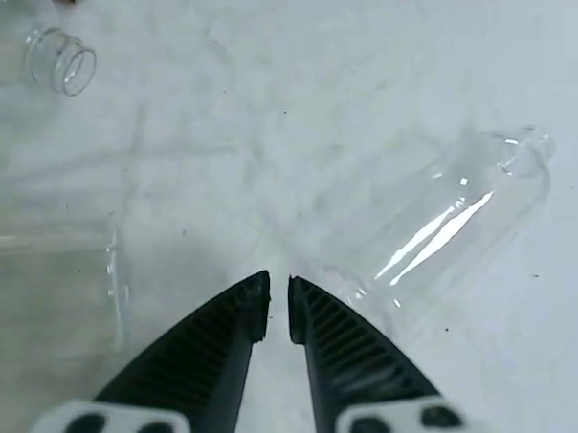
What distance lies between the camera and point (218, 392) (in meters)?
0.088

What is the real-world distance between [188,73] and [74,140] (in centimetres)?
5.2

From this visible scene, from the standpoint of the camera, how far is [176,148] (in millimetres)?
167

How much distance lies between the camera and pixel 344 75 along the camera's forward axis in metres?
0.194

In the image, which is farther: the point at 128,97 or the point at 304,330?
the point at 128,97

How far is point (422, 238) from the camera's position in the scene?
0.588 feet

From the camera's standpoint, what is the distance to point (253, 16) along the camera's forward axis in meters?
0.192

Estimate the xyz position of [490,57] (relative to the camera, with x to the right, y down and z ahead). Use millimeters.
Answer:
(102, -80, 217)

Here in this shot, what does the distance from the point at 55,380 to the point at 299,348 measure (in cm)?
7.9

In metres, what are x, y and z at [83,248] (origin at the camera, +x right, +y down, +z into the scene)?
(-0.070, 0.011, 0.149)

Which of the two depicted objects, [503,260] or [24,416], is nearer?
[24,416]

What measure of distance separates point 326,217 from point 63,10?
0.434 feet

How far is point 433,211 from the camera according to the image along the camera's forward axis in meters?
0.184

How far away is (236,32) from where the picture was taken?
188 millimetres

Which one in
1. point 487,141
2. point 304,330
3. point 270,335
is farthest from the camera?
point 487,141

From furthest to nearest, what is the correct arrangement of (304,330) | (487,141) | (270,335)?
1. (487,141)
2. (270,335)
3. (304,330)

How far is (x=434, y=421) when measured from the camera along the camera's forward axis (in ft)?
0.244

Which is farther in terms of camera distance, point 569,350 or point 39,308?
point 569,350

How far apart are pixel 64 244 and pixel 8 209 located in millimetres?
22

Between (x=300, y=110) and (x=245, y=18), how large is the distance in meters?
0.048

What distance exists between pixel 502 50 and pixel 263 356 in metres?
0.192

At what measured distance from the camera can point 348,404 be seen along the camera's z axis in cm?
8.1

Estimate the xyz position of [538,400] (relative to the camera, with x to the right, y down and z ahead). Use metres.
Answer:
(0.100, 0.074, 0.171)
